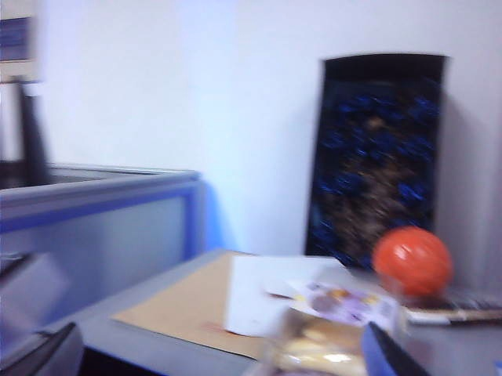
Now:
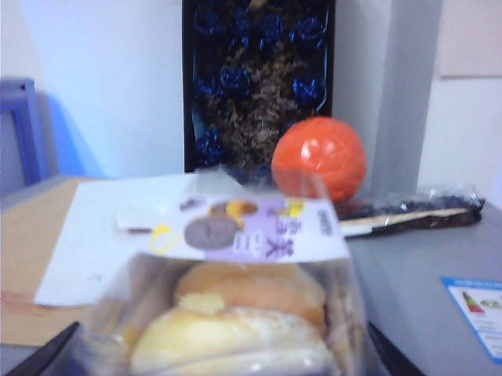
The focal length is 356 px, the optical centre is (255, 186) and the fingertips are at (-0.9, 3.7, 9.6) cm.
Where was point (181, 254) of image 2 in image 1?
[310, 312]
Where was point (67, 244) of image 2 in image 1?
[236, 298]
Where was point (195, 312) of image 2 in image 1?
[311, 339]
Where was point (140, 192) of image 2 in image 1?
[276, 268]
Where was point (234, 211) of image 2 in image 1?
[337, 296]
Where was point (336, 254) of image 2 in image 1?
[386, 327]
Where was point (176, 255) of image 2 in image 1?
[308, 312]
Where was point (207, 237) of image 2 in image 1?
[322, 306]
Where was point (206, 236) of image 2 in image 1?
[322, 306]
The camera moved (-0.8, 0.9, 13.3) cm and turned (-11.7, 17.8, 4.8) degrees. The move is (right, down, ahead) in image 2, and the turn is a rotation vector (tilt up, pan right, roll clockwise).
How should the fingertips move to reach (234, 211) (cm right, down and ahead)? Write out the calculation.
Match in image 1: (337, 296)
Lens distortion: small
With the camera's turn undone = (337, 296) rotated by (11.7, -17.8, -4.8) degrees = (229, 216)
Parallax in x = 229 − 234 = -5 px, too small to triangulate
Depth ≈ 12.3 cm
Right of the camera = (x − centre x) × depth ÷ focal length = (234 − 255) × 12.3 ÷ 356 = -0.7 cm
Down from the camera = (y − centre y) × depth ÷ focal length = (211 − 186) × 12.3 ÷ 356 = 0.9 cm
Offset = (right, down, depth) − fingertips = (-0.7, 0.9, 12.3) − (-0.9, 3.7, 9.6) = (0.2, -2.8, 2.7) cm
Between the fingers? no
